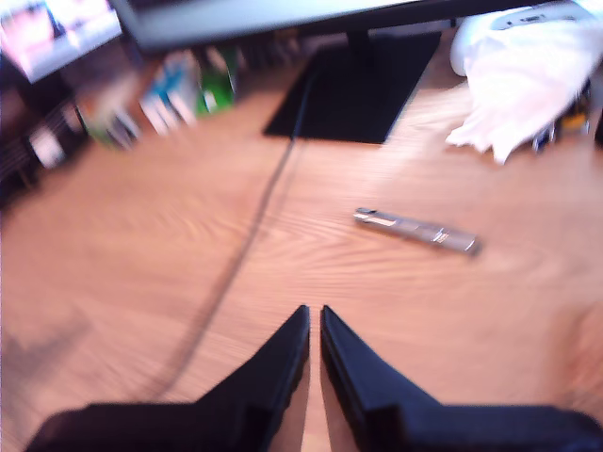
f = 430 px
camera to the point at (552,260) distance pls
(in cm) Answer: 31.1 centimeters
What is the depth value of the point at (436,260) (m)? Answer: 0.352 meters
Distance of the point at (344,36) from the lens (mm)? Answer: 612 millimeters
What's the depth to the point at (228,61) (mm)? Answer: 684 millimeters
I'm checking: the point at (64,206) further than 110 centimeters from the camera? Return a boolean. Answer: False
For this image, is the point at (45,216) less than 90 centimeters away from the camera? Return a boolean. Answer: True
